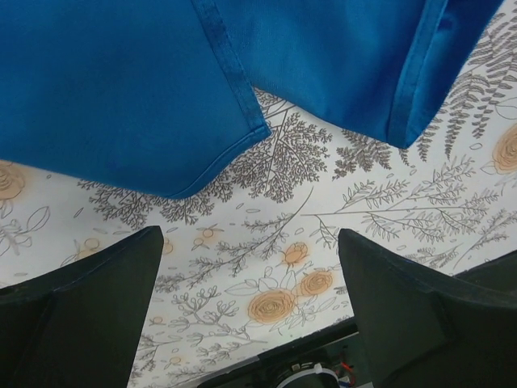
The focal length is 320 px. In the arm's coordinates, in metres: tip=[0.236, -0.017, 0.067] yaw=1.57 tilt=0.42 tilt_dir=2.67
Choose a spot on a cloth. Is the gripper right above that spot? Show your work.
Cloth: pixel (128, 94)
Going straight down, the gripper lands at: (233, 186)
Gap right in the picture ≈ -0.048 m
Gap up in the picture ≈ 0.061 m
Picture right, in the arm's axes = (cos(yaw), sin(yaw)) = (cos(1.57), sin(1.57)) = (0.001, 1.000)
Picture up, in the arm's axes = (-sin(yaw), cos(yaw)) = (-1.000, 0.001)
Move = gap right * picture right + gap up * picture up = -0.048 * (0.001, 1.000) + 0.061 * (-1.000, 0.001) = (-0.061, -0.048) m
New position = tip + move = (0.236, -0.017) + (-0.061, -0.048) = (0.175, -0.065) m
Length of the move = sqrt((-0.061)^2 + (-0.048)^2) = 0.078 m
Lined up (within 0.02 m)? 0.078 >= 0.02, so no
